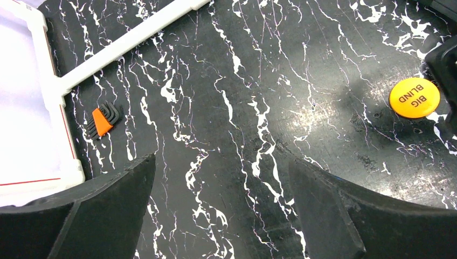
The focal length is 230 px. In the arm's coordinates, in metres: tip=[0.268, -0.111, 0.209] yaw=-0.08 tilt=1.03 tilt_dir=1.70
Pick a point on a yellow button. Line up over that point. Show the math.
Yellow button: pixel (414, 94)
Going straight down, the gripper lands at: (267, 159)
Error right in the picture ≈ 0.178 m
Error up in the picture ≈ 0.078 m
Picture right, in the arm's axes = (cos(yaw), sin(yaw)) = (cos(-0.08), sin(-0.08)) = (0.997, -0.080)
Picture up, in the arm's axes = (-sin(yaw), cos(yaw)) = (0.080, 0.997)
Move = error right × picture right + error up × picture up = 0.178 × (0.997, -0.080) + 0.078 × (0.080, 0.997) = (0.184, 0.064) m
Goal = tip + move = (0.268, -0.111) + (0.184, 0.064) = (0.452, -0.047) m
Length of the move = √(0.184² + 0.064²) = 0.195 m
Lined up already (within 0.02 m)? 0.195 ≥ 0.02, so no
